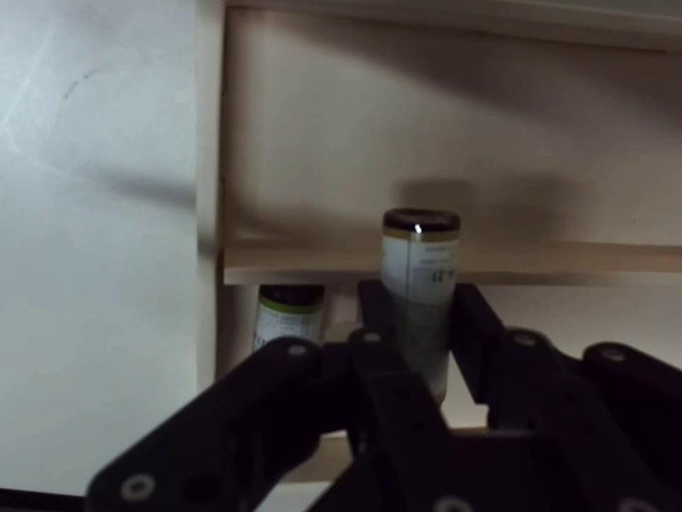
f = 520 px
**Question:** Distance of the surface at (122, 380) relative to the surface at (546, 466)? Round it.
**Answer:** 16 centimetres

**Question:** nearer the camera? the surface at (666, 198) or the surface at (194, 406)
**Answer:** the surface at (194, 406)

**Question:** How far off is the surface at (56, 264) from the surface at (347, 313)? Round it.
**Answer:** 11 centimetres

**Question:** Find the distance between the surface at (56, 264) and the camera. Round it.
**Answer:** 18 centimetres

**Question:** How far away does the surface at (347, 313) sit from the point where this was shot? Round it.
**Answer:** 21 centimetres

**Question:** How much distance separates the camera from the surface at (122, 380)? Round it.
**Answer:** 20 centimetres

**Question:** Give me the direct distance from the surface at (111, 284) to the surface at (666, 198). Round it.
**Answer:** 22 centimetres

